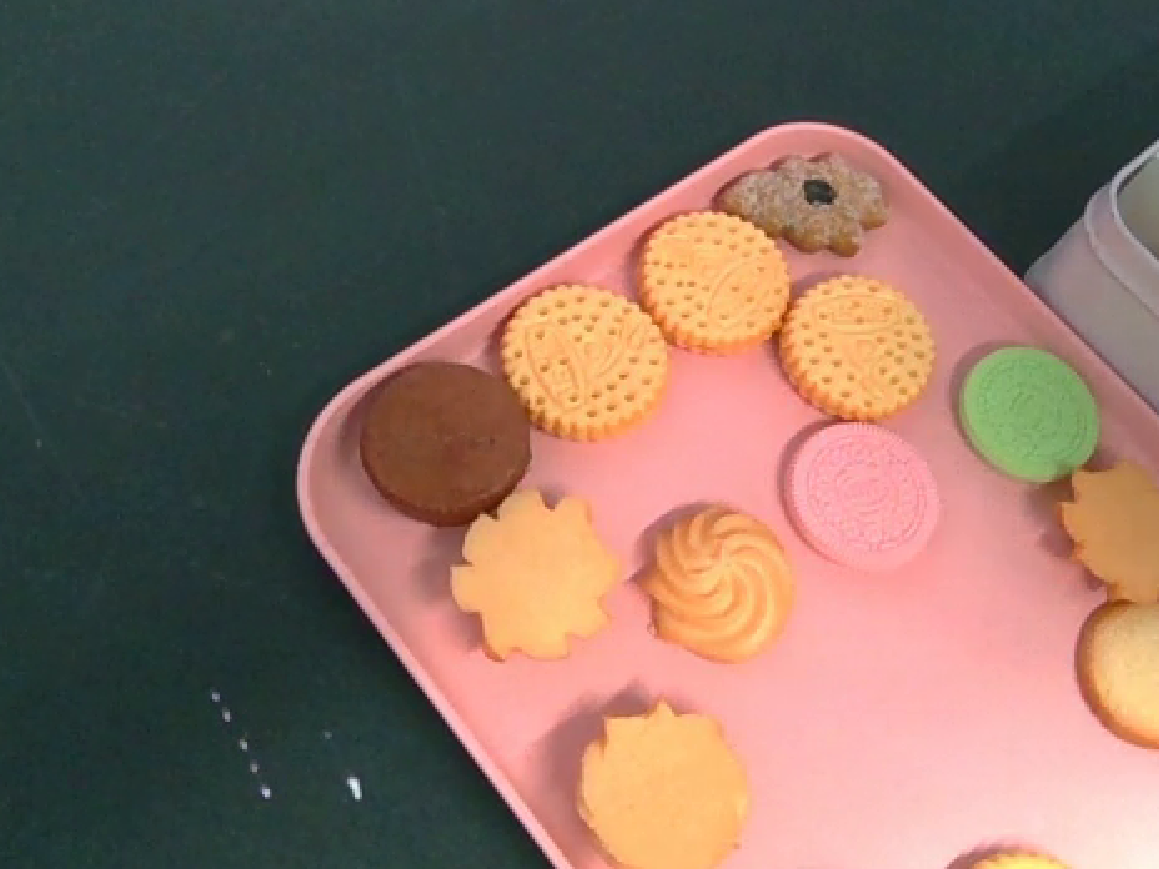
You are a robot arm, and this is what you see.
open gripper how much for the orange cookie at 855,343? In cm, please. Answer: 4.6
What is the distance between the camera and the orange cookie at 855,343? In cm, please. Answer: 32.8
